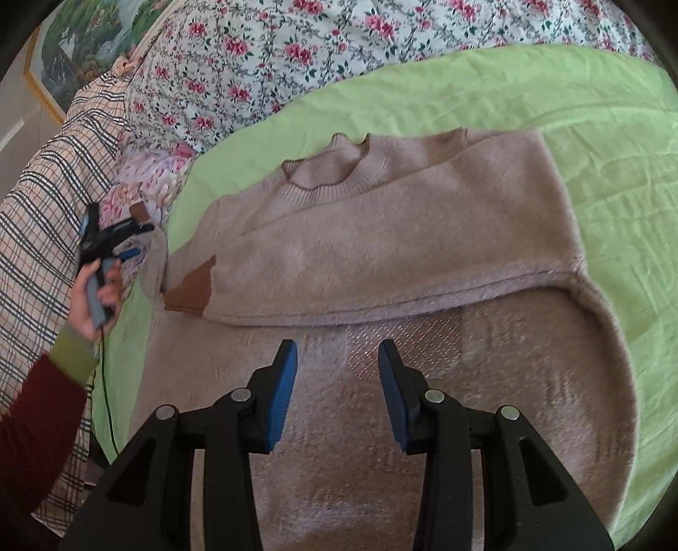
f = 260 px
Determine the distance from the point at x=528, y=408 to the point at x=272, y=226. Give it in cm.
26.2 cm
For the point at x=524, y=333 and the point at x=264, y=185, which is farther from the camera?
the point at x=264, y=185
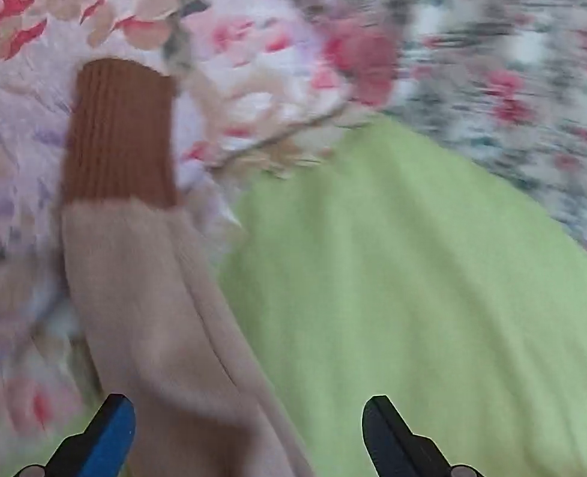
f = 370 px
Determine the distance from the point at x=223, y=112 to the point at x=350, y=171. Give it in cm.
10.0 cm
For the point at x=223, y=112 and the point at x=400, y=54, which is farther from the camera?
the point at x=400, y=54
